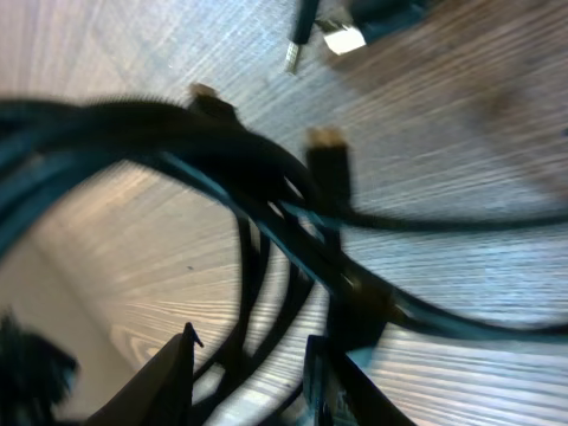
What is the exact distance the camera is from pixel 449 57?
0.424 ft

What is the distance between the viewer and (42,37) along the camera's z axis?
10.70 inches

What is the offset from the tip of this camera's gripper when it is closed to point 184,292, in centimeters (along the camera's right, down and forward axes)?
(-9.2, 4.5, 28.1)

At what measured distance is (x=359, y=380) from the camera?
0.230 feet

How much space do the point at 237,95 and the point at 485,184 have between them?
11.8cm

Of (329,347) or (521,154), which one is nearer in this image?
(329,347)

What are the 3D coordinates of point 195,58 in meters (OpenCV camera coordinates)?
(-0.046, -0.080, 0.194)

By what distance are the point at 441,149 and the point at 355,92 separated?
0.129 feet

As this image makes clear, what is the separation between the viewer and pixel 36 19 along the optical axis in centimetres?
26.4

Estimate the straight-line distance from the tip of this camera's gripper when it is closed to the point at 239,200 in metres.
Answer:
0.038

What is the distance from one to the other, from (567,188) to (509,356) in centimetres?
9.1

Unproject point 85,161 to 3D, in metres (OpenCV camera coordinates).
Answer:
(-0.040, -0.010, 0.074)

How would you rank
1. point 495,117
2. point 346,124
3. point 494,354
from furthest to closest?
point 494,354
point 346,124
point 495,117

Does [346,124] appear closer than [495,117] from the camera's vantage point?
No

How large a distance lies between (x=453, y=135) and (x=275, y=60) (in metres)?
0.080

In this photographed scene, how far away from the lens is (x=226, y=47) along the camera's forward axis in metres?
0.179

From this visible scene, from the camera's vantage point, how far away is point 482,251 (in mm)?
162

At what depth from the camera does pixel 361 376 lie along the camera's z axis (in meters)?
0.072

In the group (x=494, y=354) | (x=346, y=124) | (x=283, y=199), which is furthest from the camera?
(x=494, y=354)

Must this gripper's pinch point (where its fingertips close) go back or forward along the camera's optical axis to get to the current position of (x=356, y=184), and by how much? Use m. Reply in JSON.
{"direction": "forward", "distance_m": 0.085}

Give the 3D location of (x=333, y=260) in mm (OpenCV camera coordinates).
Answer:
(14, 14, 110)

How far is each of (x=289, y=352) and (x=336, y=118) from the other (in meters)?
0.213

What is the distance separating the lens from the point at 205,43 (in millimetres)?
185

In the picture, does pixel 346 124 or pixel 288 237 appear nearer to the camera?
pixel 288 237

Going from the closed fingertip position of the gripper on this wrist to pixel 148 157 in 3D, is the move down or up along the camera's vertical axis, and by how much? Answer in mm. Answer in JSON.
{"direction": "up", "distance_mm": 47}

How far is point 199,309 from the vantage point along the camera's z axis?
37.6 centimetres
